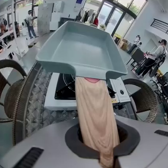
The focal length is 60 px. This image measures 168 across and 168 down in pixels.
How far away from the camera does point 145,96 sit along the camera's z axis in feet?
1.497

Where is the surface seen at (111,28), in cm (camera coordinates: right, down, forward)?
(167.8, -407.3, 305.7)

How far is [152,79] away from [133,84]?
3.565m

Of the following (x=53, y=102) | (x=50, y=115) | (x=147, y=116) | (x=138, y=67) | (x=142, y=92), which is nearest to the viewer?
(x=53, y=102)

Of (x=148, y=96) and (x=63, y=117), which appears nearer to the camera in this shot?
(x=63, y=117)

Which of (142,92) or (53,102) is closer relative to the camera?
(53,102)

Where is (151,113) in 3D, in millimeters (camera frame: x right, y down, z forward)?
(648, 311, 314)

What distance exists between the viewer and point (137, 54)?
1.364 m

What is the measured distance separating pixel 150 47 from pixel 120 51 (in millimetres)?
3988

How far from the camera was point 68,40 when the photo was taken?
0.440 feet

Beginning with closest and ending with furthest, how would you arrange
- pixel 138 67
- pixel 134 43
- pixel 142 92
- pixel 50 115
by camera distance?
pixel 50 115
pixel 142 92
pixel 138 67
pixel 134 43

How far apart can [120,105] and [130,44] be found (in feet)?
17.638

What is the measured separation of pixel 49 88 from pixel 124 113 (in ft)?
1.265

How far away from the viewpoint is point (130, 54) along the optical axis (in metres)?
3.154

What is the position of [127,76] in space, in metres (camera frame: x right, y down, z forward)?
(1.373, -0.258, 1.598)

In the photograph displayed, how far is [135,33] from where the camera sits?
2542 mm

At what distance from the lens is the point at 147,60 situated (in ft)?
4.493

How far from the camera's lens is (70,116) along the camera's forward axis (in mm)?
258

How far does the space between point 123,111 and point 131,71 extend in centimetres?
229.2

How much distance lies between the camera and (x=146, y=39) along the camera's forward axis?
2.469 metres

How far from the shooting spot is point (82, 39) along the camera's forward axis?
141mm

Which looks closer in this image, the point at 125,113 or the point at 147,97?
the point at 125,113

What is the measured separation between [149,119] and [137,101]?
279 millimetres
